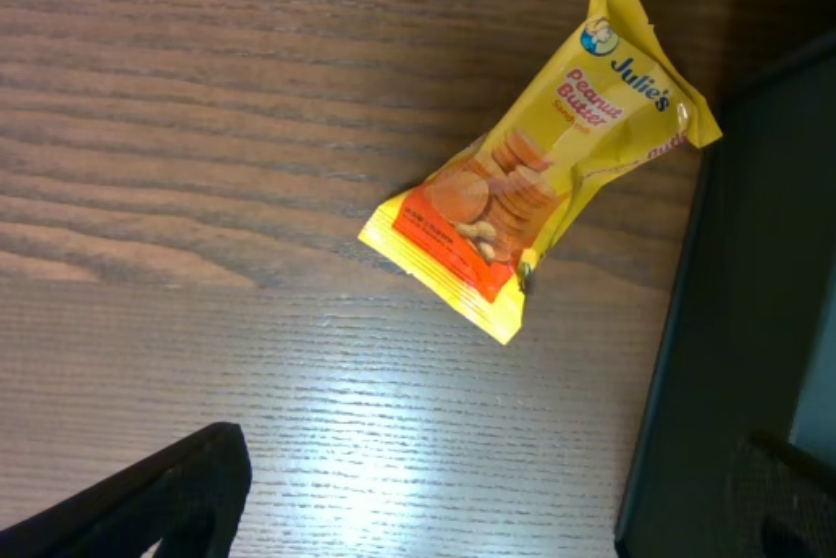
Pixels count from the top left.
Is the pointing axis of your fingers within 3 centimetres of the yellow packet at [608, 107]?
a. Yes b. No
b.
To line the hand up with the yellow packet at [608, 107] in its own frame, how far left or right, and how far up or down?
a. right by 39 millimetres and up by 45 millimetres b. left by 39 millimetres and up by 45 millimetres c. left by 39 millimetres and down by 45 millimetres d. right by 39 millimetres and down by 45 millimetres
a.
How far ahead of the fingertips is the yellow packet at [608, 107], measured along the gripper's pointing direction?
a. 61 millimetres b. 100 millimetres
b.
